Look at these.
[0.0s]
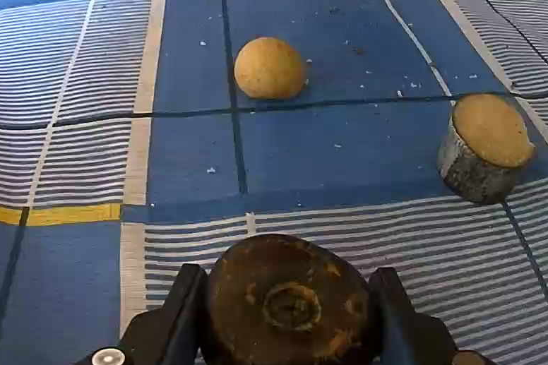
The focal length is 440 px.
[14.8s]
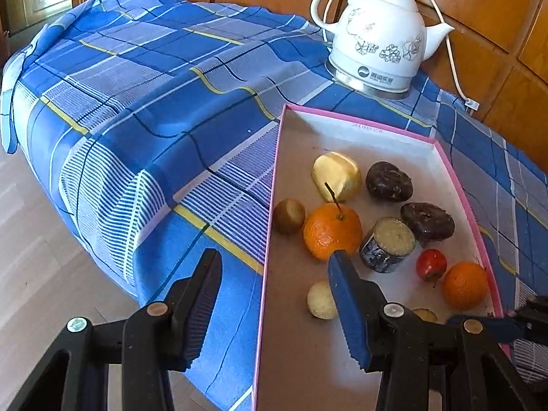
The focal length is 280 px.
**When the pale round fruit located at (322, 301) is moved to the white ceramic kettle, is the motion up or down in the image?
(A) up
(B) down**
A

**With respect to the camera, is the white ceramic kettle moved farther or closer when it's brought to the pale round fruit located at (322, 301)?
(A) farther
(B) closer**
B

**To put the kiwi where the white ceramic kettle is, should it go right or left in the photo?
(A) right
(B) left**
A

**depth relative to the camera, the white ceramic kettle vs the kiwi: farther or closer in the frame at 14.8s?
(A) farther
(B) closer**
A

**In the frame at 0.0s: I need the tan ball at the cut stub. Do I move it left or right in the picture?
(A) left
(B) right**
B

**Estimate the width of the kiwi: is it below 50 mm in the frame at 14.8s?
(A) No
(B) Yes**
B

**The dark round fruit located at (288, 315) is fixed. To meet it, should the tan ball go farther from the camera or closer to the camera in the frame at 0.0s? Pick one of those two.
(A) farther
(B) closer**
B

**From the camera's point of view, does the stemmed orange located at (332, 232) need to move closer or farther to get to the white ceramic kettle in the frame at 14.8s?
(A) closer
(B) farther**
B

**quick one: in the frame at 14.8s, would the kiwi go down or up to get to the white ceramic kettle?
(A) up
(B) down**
A

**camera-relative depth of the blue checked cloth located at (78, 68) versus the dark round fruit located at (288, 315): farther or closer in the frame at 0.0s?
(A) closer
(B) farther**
B

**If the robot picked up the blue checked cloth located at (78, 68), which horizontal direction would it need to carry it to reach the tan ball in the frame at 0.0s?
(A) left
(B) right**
B

